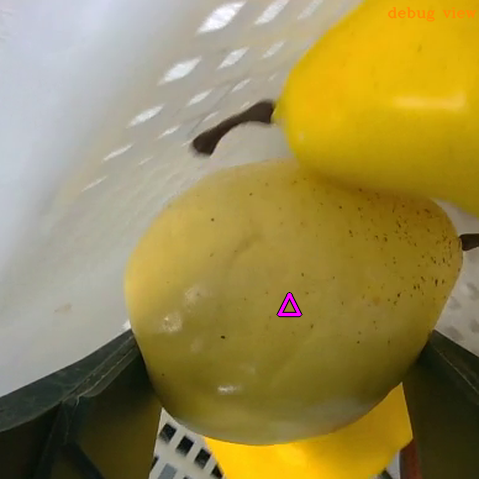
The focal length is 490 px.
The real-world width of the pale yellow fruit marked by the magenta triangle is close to 2.7 inches.
